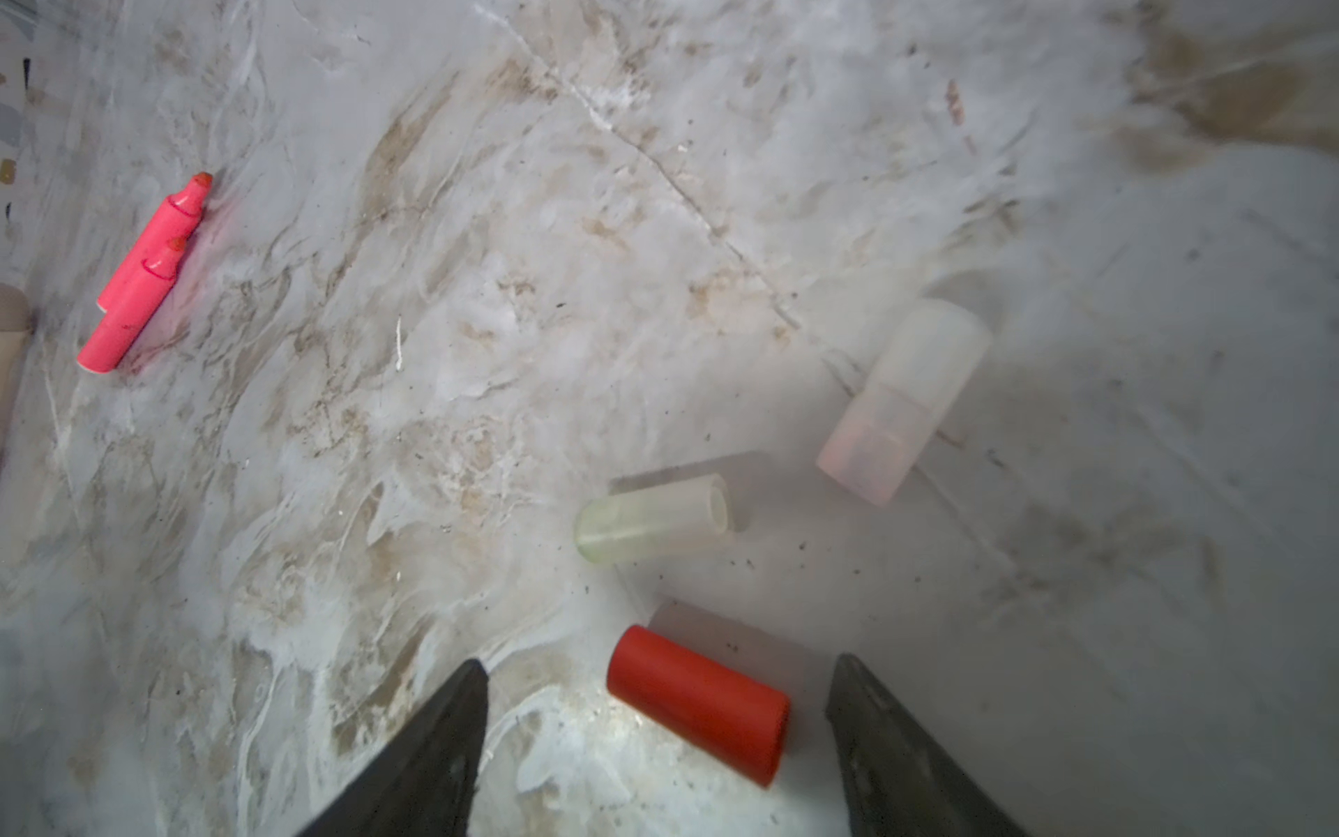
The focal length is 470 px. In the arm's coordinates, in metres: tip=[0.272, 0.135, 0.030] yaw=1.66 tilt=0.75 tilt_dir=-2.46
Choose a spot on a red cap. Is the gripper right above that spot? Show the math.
Red cap: at (699, 706)
Spot straight below the gripper: (676, 673)
Error right in the image ≈ 0.006 m
Error up in the image ≈ -0.005 m
Image right, in the arm's axes = (cos(yaw), sin(yaw)) = (cos(1.66), sin(1.66)) = (-0.089, 0.996)
Image up, in the arm's axes = (-sin(yaw), cos(yaw)) = (-0.996, -0.089)
Move = error right × image right + error up × image up = 0.006 × (-0.089, 0.996) + (-0.005) × (-0.996, -0.089) = (0.004, 0.006) m
Target = tip + move = (0.272, 0.135) + (0.004, 0.006) = (0.276, 0.141) m
Length of the move = √(0.004² + 0.006²) = 0.007 m
Lined up (within 0.02 m)? 0.007 < 0.02, so yes
